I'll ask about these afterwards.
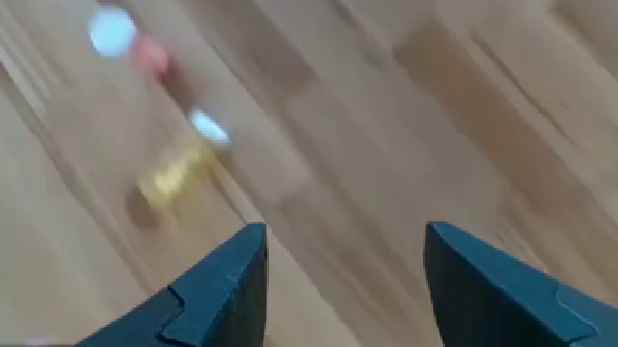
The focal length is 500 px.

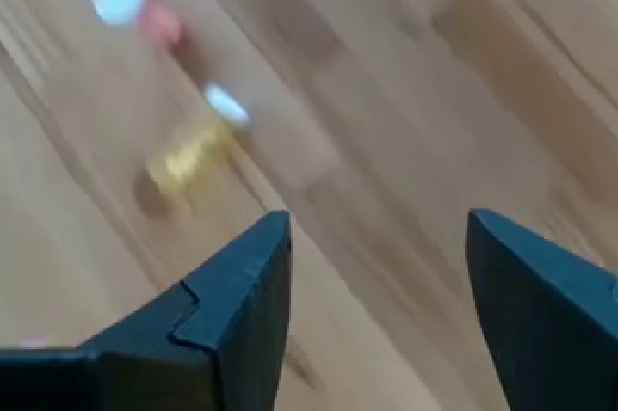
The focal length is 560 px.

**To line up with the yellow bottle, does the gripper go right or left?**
left

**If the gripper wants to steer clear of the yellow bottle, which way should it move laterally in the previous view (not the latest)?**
right

